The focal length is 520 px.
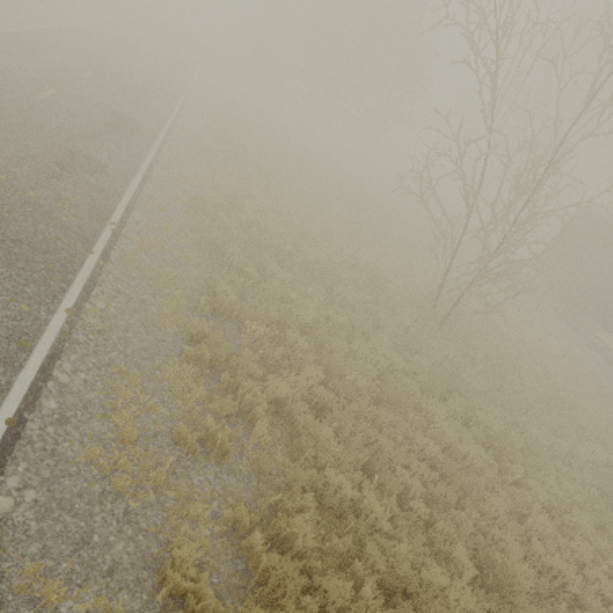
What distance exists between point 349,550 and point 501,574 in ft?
7.89

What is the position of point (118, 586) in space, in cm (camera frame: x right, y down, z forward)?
(-190, 278, 528)

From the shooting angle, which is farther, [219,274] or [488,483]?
[219,274]

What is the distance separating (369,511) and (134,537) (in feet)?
11.3

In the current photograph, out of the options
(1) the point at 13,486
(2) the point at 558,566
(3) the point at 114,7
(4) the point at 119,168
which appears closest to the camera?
(1) the point at 13,486

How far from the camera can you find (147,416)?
7316mm

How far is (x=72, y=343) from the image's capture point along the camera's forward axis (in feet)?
25.0

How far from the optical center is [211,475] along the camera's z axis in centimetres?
709

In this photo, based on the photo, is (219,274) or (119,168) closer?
(219,274)

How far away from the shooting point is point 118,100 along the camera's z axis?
1920cm

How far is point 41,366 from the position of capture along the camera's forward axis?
6814 mm

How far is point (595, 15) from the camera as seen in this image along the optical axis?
3383cm

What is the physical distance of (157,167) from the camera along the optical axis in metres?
15.9

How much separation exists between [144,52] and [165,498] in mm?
32152

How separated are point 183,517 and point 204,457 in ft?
3.48

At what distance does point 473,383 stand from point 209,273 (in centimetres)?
733

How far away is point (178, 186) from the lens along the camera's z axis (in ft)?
51.1

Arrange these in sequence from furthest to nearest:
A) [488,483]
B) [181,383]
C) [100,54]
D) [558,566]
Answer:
[100,54]
[488,483]
[558,566]
[181,383]

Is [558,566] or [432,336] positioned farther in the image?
[432,336]

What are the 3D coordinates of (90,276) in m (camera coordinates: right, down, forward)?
(-3.89, -0.56, 9.08)

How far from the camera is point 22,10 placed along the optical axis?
81.8 feet
